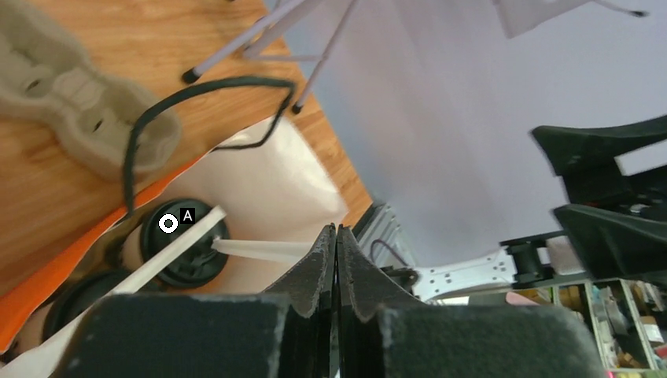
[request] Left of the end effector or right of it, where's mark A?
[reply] left
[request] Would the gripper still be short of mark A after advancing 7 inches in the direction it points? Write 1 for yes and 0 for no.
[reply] 0
